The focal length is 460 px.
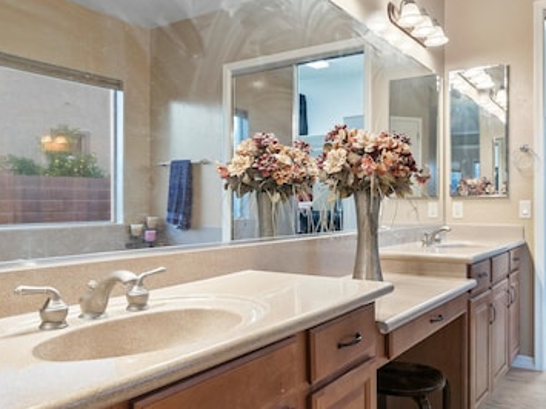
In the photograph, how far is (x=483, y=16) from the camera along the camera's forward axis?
10.5 feet

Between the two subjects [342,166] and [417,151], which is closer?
[342,166]

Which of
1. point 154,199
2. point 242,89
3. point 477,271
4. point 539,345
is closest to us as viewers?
point 154,199

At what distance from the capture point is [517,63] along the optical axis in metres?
3.05

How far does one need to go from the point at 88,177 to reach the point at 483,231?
2.71 m

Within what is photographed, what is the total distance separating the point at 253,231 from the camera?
1793mm

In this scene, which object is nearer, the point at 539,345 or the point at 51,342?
the point at 51,342

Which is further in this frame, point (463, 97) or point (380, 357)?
point (463, 97)

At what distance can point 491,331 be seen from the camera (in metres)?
2.32

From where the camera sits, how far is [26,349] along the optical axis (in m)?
0.91

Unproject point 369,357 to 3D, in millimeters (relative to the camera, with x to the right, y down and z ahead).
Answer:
(290, 453, 1329)

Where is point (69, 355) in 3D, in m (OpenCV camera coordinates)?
(-0.40, 0.31, 1.01)

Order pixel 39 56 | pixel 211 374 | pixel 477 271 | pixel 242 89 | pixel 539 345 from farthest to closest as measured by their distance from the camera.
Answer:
pixel 539 345 → pixel 477 271 → pixel 242 89 → pixel 39 56 → pixel 211 374

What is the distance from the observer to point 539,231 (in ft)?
9.64

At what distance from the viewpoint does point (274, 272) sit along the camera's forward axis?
1.68 meters

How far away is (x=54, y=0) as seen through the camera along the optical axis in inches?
48.2

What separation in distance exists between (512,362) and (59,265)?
272cm

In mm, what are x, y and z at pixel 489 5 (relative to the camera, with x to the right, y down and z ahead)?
(1586, -1457, 3179)

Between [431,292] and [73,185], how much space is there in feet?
4.21

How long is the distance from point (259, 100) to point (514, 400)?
2.23m

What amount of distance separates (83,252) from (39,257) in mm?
107

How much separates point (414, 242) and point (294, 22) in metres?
1.66

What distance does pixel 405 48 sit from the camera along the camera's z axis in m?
2.87
